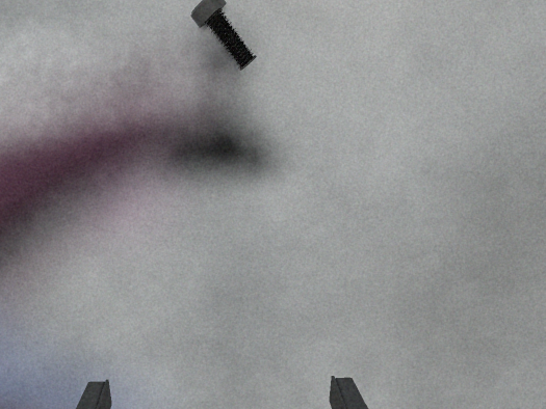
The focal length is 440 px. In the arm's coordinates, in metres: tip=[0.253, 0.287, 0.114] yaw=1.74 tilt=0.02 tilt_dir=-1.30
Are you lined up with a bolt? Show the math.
Bolt: at (222, 27)
Spot straight below the gripper: (221, 232)
Offset right in the image ≈ 0.002 m
Offset up in the image ≈ 0.100 m
Image right, in the arm's axes = (cos(yaw), sin(yaw)) = (cos(1.74), sin(1.74)) = (-0.168, 0.986)
Image up, in the arm's axes = (-sin(yaw), cos(yaw)) = (-0.986, -0.168)
Move = offset right × image right + offset up × image up = 0.002 × (-0.168, 0.986) + 0.100 × (-0.986, -0.168) = (-0.099, -0.015) m
Goal = tip + move = (0.253, 0.287) + (-0.099, -0.015) = (0.154, 0.272) m
Length of the move = √((-0.099)² + (-0.015)²) = 0.100 m
Lined up (within 0.02 m)? 0.100 ≥ 0.02, so no
